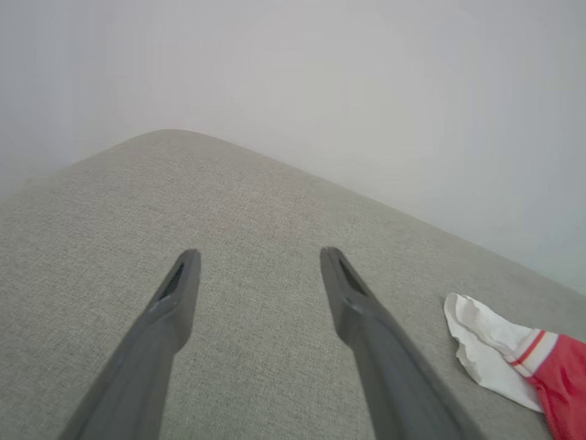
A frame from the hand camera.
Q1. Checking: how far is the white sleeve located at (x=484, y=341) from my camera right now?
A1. 274 mm.

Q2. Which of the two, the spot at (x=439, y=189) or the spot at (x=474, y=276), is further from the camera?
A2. The spot at (x=439, y=189).

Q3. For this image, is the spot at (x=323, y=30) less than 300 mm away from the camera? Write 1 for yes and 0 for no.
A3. 0

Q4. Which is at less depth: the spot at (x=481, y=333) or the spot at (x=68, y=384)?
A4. The spot at (x=68, y=384).

